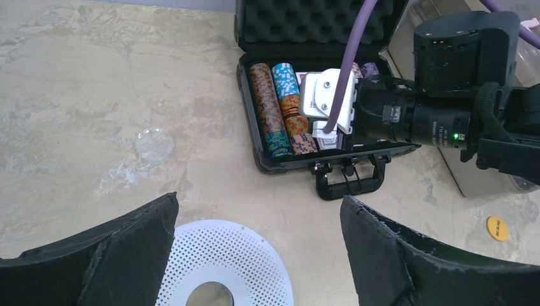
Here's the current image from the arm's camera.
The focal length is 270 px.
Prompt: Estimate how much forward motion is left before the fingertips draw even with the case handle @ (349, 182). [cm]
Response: 19.9 cm

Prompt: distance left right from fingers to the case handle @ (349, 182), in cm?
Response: Right: 13.8 cm

